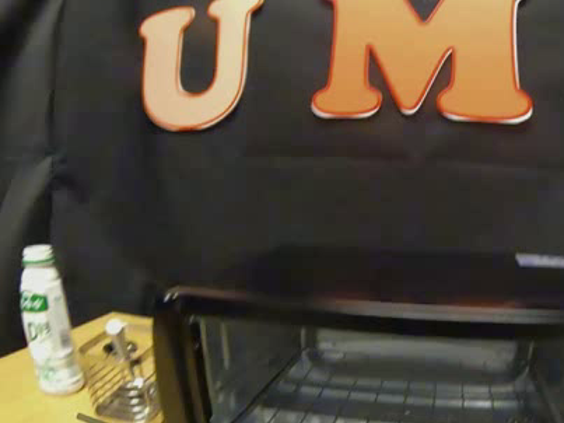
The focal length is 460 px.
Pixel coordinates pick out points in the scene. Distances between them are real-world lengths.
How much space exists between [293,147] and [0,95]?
0.665 m

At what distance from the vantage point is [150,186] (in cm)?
82.2

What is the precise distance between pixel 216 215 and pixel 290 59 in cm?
31.8

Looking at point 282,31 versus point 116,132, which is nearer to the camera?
point 282,31

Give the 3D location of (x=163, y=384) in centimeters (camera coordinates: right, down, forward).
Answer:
(-7.4, 11.2, 24.5)

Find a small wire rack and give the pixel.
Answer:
(111, 374)

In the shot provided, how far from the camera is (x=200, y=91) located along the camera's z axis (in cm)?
77.9

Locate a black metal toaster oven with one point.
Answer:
(428, 369)

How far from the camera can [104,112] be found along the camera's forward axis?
0.860 m

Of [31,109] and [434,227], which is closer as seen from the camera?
[434,227]

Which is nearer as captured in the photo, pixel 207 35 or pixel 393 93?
pixel 393 93

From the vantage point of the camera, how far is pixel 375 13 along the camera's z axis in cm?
66.0

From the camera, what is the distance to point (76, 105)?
889 millimetres

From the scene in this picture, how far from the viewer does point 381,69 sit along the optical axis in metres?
0.662

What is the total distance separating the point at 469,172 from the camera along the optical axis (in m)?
0.619

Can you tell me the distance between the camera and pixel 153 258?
82.7cm

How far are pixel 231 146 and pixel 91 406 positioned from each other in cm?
50.8

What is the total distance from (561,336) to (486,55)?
0.570 meters

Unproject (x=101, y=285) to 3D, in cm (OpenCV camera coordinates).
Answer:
(-37.5, 16.0, 87.8)

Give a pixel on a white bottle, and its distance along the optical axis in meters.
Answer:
(49, 336), 0.426 meters
